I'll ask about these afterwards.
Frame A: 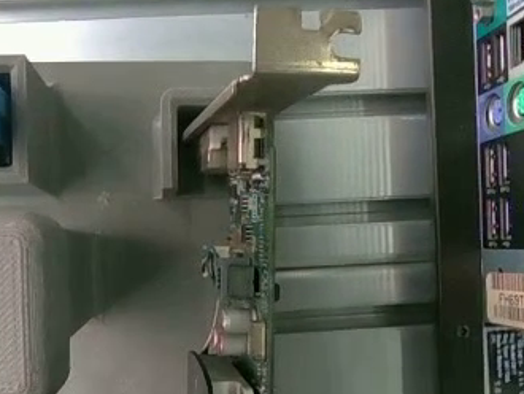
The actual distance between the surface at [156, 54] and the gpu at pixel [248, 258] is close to 10.7 cm.
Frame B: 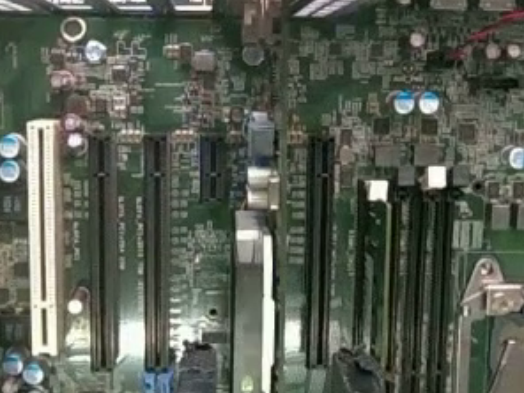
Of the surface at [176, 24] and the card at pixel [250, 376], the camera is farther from the surface at [176, 24].
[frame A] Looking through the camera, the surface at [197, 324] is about 22.4 cm away.
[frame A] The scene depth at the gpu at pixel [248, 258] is 15.9 cm.
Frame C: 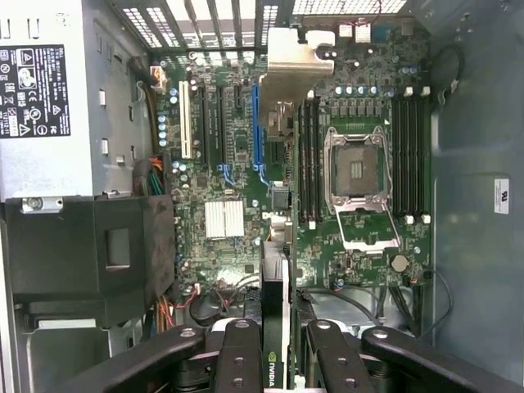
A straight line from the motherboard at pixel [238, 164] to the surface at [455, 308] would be 29.2 cm long.
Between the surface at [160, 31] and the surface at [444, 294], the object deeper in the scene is the surface at [444, 294].
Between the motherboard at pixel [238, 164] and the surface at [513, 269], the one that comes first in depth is the surface at [513, 269].
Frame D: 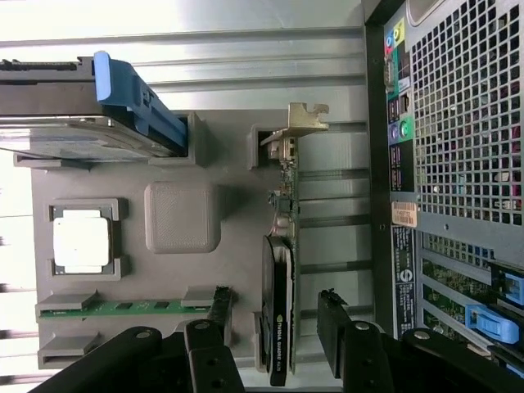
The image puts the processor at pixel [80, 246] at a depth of 24.9 cm.
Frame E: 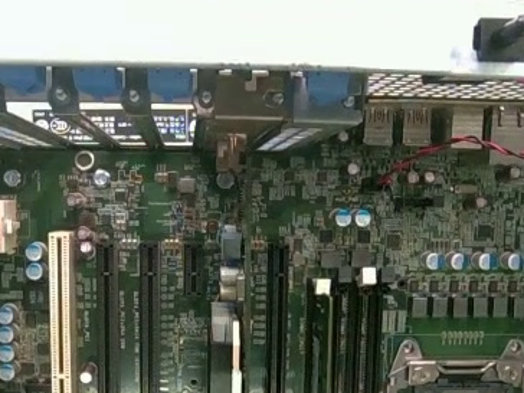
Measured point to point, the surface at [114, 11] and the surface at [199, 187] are 15.6 cm apart.
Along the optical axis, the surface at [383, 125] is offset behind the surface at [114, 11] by 14.8 cm.
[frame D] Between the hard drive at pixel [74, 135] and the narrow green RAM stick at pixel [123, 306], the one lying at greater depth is the narrow green RAM stick.
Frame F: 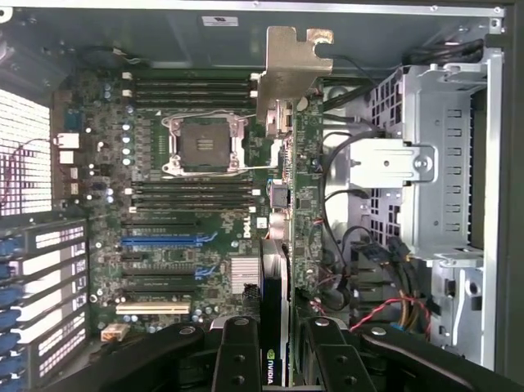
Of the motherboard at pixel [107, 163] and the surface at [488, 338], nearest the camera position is the surface at [488, 338].
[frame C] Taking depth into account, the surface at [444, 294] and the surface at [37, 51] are 45.3 cm apart.
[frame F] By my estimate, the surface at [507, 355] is 25.9 cm from the camera.
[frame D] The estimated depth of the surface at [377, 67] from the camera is 25.4 cm.
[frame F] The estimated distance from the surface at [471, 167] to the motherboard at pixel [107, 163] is 40.2 cm.
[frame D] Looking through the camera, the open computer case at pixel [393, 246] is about 26.3 cm away.
